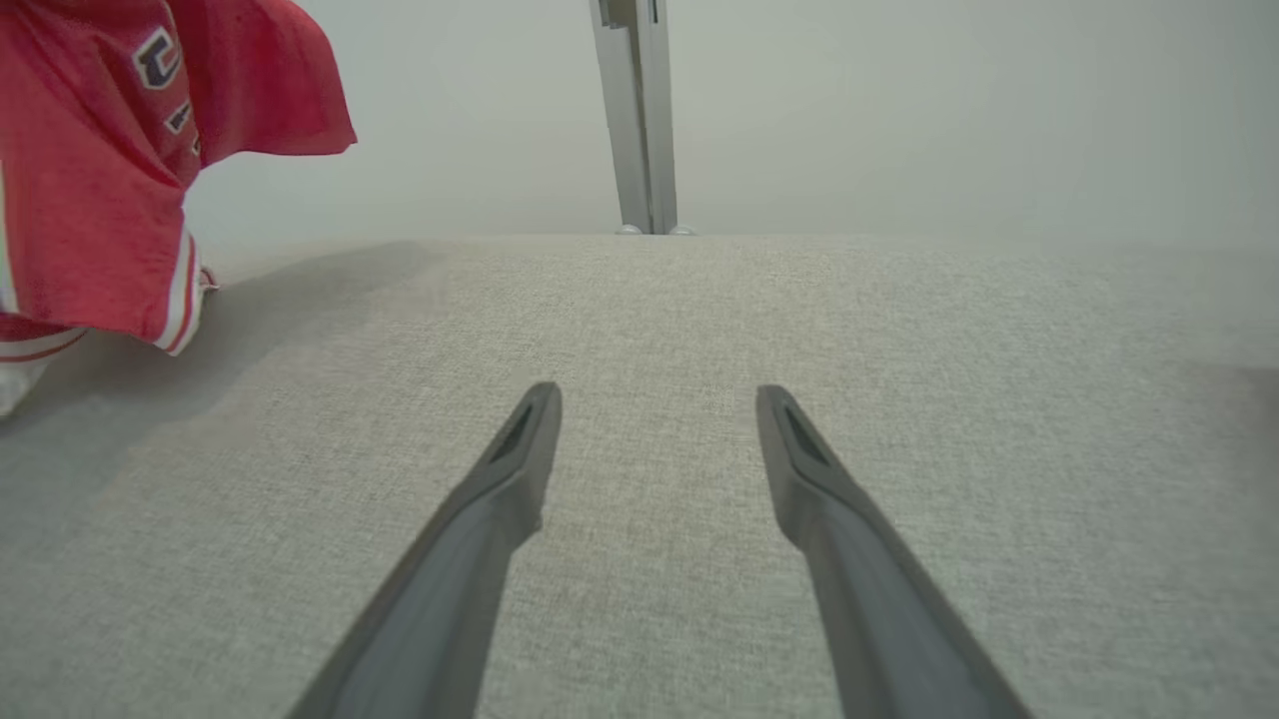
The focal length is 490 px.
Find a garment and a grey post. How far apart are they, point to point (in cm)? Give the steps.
Garment: at (89, 180), depth ≈ 19.8 cm
Grey post: at (635, 110), depth ≈ 57.0 cm
Gap across the image ≈ 31.3 cm
Depth gap = 57.0 - 19.8 = 37.2 cm
Distance = √(gap across the image² + depth gap²) = √(31.3² + 37.2²) = 48.6 cm
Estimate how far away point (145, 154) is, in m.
0.21
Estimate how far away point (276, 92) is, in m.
0.26
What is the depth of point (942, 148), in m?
0.53
